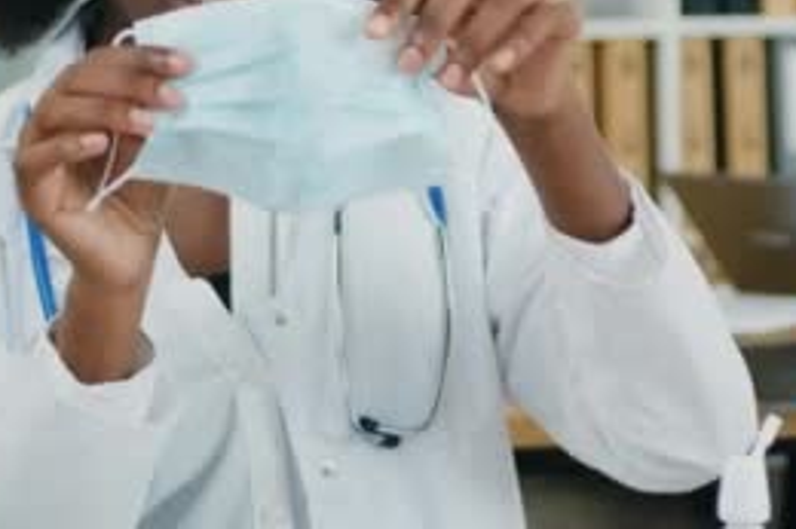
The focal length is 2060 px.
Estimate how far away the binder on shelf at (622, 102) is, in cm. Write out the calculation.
Edge pixels: (631, 38), (636, 177)
Physical size ≈ 27.6 cm
Apparent size = sqrt((636 - 631)^2 + (177 - 38)^2) = 139 px
Distance = focal length * physical size / apparent size = 2060 * 27.6 / 139 = 409.0 cm
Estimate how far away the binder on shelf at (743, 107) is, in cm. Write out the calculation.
Edge pixels: (743, 38), (748, 176)
Physical size ≈ 27.5 cm
Apparent size = sqrt((748 - 743)^2 + (176 - 38)^2) = 138 px
Distance = focal length * physical size / apparent size = 2060 * 27.5 / 138 = 410.5 cm
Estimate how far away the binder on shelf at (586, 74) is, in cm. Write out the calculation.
Edge pixels: (582, 40), (590, 109)
Physical size ≈ 13.9 cm
Apparent size = sqrt((590 - 582)^2 + (109 - 40)^2) = 69 px
Distance = focal length * physical size / apparent size = 2060 * 13.9 / 69 = 415.0 cm
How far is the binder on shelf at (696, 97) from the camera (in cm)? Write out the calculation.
Edge pixels: (698, 39), (698, 172)
Physical size ≈ 26.6 cm
Apparent size = 172 - 39 = 133 px
Distance = focal length * physical size / apparent size = 2060 * 26.6 / 133 = 412.0 cm
